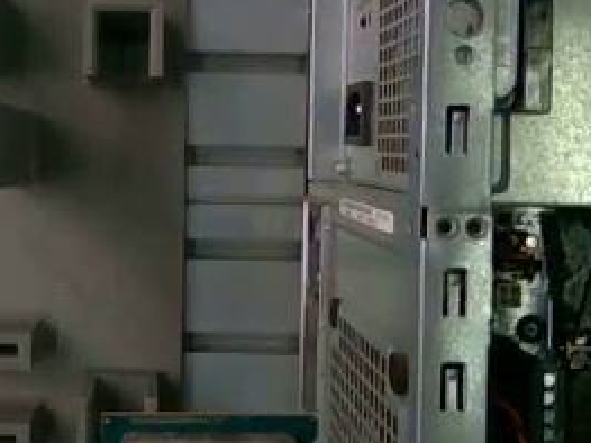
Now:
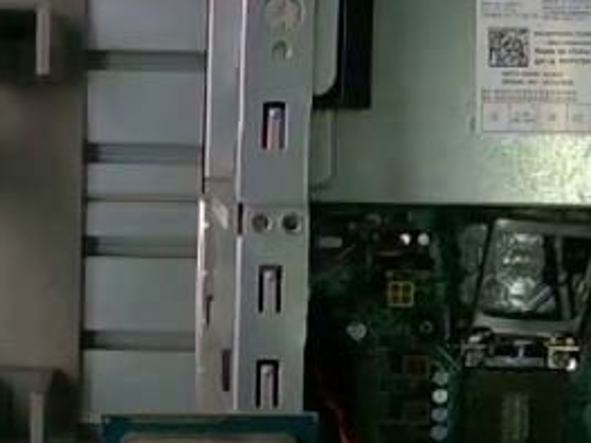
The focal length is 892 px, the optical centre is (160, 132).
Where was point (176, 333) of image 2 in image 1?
[275, 336]
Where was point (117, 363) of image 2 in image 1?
[218, 365]
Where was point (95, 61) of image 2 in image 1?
[195, 64]
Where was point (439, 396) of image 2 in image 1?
[546, 398]
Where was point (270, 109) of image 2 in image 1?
[454, 112]
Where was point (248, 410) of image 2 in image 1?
[433, 414]
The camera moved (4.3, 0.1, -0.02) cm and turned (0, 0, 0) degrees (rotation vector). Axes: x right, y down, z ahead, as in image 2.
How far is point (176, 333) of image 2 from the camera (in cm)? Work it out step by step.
In image 1: (275, 336)
Lens distortion: small
Corrected for the turn = (275, 336) rotated by (0, 0, 0) degrees = (275, 336)
Parallax in x = 275 - 176 = 99 px
Pixels from centre = 275 - 160 = 115 px
Depth = (focal length * move right - pixels from centre * move ahead) / parallax = (892 * 4.3 - 115 * (-0.02)) / 99 = (3835.6 - (-2.3)) / 99 = 3837.9 / 99 = 38.8 cm
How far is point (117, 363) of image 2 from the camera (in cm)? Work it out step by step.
In image 1: (218, 365)
Lens distortion: small
Corrected for the turn = (218, 365) rotated by (0, 0, 0) degrees = (218, 365)
Parallax in x = 218 - 117 = 101 px
Pixels from centre = 218 - 160 = 58 px
Depth = (focal length * move right - pixels from centre * move ahead) / parallax = (892 * 4.3 - 58 * (-0.02)) / 101 = (3835.6 - (-1.16)) / 101 = 3836.76 / 101 = 38.0 cm
